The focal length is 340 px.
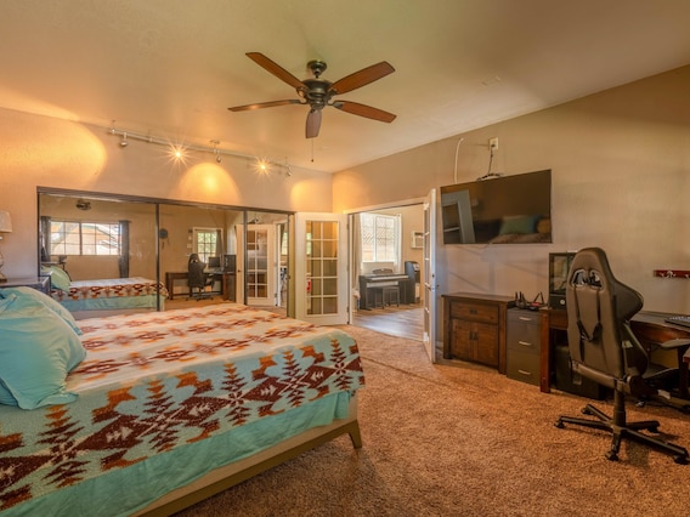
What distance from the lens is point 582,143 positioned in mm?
3263

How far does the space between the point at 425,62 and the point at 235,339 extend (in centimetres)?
246

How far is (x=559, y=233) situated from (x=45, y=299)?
4.20 m

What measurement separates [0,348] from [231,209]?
4.02 m

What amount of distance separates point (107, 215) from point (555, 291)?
4989 mm

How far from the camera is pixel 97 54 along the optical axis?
2.58m

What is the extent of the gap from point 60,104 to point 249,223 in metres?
2.59

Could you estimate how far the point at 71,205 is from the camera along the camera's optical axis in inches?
156

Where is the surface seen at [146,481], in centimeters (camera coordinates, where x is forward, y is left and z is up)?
(143, 81, -91)

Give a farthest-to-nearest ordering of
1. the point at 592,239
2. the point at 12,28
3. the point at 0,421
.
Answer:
1. the point at 592,239
2. the point at 12,28
3. the point at 0,421

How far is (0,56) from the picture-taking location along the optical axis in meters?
2.64

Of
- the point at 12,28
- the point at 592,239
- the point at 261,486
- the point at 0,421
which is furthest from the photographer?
the point at 592,239

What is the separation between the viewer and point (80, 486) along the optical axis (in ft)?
4.23

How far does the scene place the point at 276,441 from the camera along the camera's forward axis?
1.84 metres

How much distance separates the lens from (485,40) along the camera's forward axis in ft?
7.86

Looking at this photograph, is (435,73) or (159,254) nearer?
(435,73)

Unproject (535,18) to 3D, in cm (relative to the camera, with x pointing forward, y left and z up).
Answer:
(217, -121, 153)

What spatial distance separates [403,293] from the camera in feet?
26.6

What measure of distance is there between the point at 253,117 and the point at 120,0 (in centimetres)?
172

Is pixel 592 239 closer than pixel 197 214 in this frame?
Yes

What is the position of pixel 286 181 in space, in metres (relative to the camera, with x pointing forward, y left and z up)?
(5.71, 0.97, 1.28)

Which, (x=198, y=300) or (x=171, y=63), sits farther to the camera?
(x=198, y=300)

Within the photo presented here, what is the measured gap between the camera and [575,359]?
2383 mm
